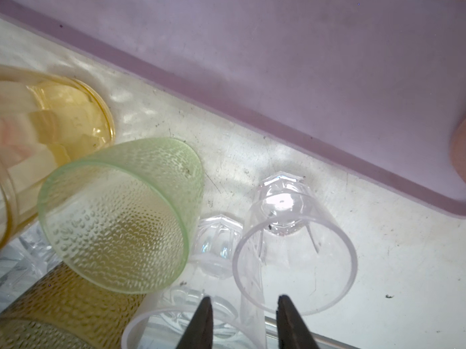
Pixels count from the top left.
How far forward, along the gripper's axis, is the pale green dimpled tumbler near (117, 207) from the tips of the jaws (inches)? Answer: Approx. 2.6in
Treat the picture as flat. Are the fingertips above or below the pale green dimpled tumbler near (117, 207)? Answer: Below
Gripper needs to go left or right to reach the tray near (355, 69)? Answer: Right
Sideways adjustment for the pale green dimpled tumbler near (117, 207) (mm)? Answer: Left: 87mm
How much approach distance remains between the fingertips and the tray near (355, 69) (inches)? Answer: Approx. 3.6in
